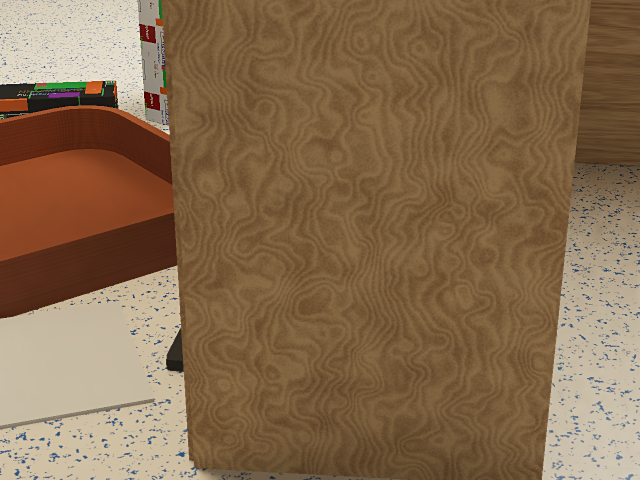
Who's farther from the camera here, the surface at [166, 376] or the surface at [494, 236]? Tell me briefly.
The surface at [166, 376].

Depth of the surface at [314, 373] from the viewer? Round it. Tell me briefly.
Estimated at 49 cm.

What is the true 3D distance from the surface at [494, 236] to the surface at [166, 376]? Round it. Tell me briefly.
I'd say 21 cm.

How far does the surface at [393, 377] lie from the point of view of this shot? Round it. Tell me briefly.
The camera is 48 cm from the surface at [393, 377].

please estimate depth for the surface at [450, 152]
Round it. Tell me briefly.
The camera is 44 cm from the surface at [450, 152].

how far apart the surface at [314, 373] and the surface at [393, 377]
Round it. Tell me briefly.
3 cm or so.

